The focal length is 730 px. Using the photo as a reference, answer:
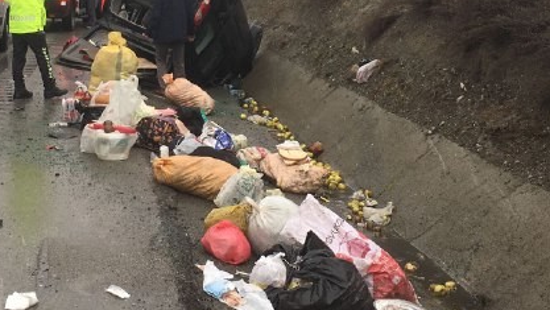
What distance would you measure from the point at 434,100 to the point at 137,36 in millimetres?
5085

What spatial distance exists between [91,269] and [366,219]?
2.68 metres

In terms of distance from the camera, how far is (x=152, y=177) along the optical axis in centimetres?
596

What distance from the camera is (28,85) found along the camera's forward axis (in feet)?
32.3

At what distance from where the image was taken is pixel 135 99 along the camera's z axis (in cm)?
715

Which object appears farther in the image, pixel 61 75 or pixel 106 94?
pixel 61 75

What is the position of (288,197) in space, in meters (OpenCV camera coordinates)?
(0.11, 0.36, 6.46)

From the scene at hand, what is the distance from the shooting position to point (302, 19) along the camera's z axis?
1352cm

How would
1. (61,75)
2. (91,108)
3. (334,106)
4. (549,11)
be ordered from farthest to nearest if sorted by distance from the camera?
(61,75) → (334,106) → (91,108) → (549,11)

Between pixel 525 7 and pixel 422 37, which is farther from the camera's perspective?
pixel 422 37

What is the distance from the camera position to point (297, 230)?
15.5ft

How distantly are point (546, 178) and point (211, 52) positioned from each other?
656 centimetres

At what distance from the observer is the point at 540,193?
16.5 feet

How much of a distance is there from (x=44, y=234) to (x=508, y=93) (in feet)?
13.5

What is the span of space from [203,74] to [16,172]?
550 centimetres

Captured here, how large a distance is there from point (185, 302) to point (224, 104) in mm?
6753

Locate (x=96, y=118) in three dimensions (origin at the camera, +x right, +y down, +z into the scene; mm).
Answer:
(-1821, -374, 7356)

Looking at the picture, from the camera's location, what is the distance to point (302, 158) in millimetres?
6855

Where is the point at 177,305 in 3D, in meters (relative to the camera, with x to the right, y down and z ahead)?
(-0.50, 0.76, 3.75)

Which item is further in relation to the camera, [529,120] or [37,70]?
[37,70]

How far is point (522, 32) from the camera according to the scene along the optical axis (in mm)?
6491

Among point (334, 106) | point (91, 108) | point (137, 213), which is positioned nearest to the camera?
point (137, 213)

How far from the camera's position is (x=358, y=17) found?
11.1m
